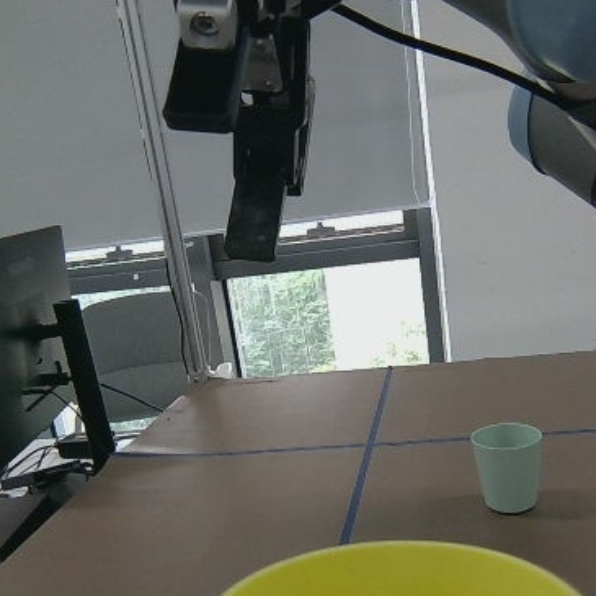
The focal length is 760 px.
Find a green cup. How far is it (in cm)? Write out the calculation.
Position in the image: (508, 449)
Edge pixels: (506, 423), (506, 513)
Apparent size = 513 - 423 = 90 px
Actual size ≈ 10.4 cm
Depth = focal length · actual size / apparent size = 760 · 10.4 / 90 = 87.8 cm
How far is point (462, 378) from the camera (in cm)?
134.6
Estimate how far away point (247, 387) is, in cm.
143.2
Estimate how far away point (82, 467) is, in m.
1.30
